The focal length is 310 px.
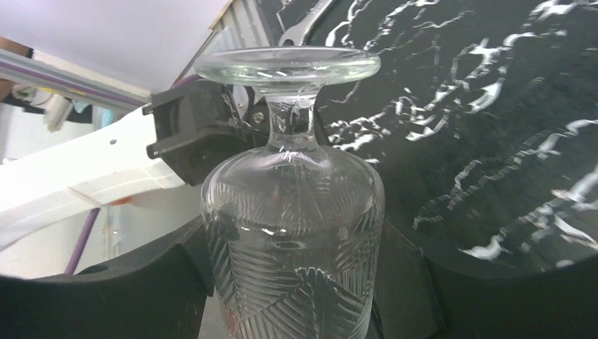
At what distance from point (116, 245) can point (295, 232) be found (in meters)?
0.71

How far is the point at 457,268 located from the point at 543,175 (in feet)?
0.60

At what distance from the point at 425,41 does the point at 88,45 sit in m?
0.52

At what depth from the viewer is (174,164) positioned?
25.1 cm

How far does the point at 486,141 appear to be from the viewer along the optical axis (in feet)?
0.75

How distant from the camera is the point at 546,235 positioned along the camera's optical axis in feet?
0.64

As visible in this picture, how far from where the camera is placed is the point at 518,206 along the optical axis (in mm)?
208

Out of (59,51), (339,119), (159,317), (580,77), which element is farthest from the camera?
(59,51)

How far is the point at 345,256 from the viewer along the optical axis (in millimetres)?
90

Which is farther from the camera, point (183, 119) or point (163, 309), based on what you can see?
point (183, 119)

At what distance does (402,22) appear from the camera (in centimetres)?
29.3

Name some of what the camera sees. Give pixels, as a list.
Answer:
- clear ribbed wine glass [293,233]

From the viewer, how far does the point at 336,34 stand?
13.65 inches

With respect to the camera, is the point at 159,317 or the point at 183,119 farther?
the point at 183,119

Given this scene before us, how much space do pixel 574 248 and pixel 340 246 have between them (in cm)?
18.6

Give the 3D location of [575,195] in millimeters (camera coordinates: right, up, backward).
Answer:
(173, -15, -189)

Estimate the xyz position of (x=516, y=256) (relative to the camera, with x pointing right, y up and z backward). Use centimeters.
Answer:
(14.6, -5.6, -20.3)

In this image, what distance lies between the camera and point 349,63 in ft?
0.28
